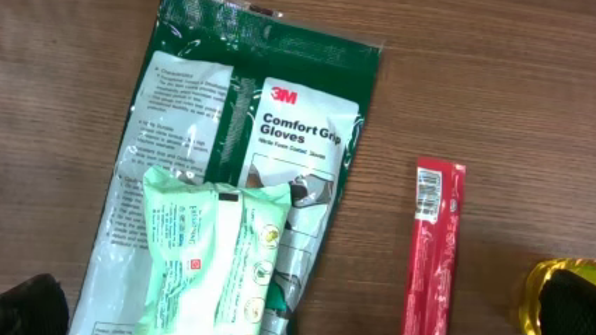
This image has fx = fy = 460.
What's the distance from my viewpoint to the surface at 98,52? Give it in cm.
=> About 28 centimetres.
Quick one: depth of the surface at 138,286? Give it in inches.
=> Approximately 10 inches.
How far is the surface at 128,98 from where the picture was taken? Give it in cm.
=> Depth: 28 centimetres.
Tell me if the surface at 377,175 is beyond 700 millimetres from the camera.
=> Nope
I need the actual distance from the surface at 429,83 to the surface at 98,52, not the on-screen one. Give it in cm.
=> Somewhere around 21 centimetres.
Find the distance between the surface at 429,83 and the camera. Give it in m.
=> Estimated at 0.30 metres.
